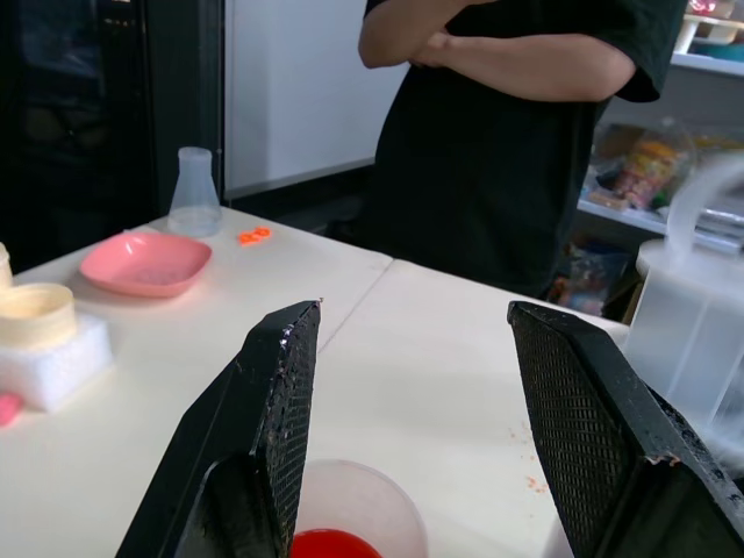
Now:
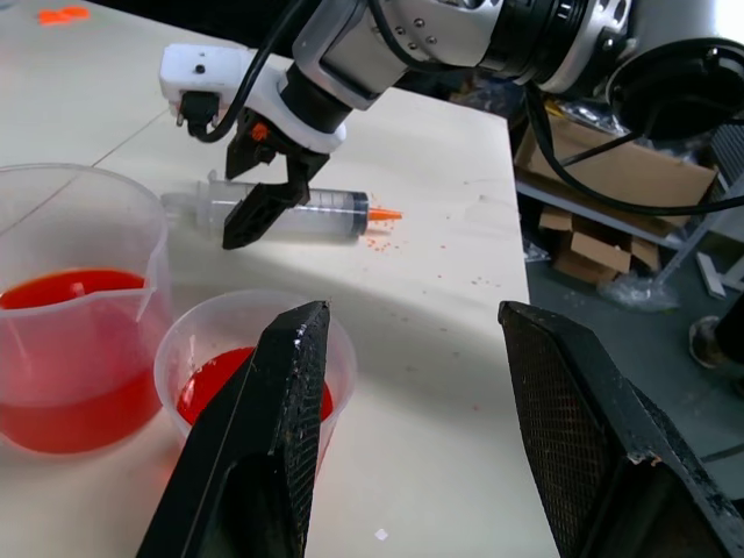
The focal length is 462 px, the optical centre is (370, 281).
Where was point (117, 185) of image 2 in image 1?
[373, 472]
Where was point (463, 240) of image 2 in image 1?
hidden
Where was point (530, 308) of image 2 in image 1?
on the gripper
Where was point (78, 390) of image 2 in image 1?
out of view
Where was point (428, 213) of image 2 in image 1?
hidden
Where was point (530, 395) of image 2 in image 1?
on the gripper
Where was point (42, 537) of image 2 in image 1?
out of view
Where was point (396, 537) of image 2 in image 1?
out of view
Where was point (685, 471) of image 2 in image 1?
on the gripper
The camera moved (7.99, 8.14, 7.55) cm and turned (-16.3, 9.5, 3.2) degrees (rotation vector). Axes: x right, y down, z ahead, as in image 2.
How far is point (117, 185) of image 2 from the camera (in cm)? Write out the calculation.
Match in image 1: (373, 472)
Lens distortion: small
With the camera's turn undone = (373, 472) rotated by (16.3, -9.5, -3.2) degrees = (304, 334)
Parallax in x = 304 − 117 = 187 px
Pixels from centre = 304 − 370 = -66 px
Depth = (focal length × move right − pixels from centre × move ahead) / parallax = (462 × 7.99 − (-66) × 7.55) / 187 = (3691.38 − (-498.3)) / 187 = 4189.68 / 187 = 22.4 cm
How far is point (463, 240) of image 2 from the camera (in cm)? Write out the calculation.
Match in image 1: hidden, so can't triangulate
Estimated depth ≈ 43.2 cm
